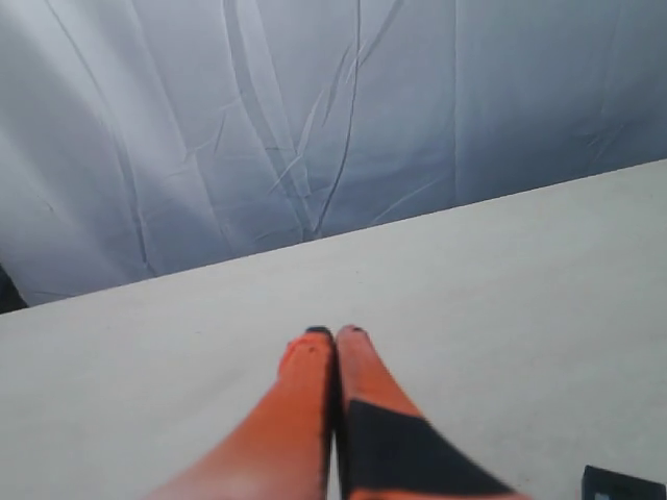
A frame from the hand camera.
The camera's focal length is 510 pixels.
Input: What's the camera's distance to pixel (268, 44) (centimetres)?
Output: 69.8
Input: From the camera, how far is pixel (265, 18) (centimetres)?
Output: 67.9
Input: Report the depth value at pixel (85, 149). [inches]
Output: 28.1
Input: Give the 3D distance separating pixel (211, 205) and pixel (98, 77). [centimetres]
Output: 24.0
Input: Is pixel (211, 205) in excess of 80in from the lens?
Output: No.
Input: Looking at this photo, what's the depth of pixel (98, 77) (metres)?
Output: 0.670
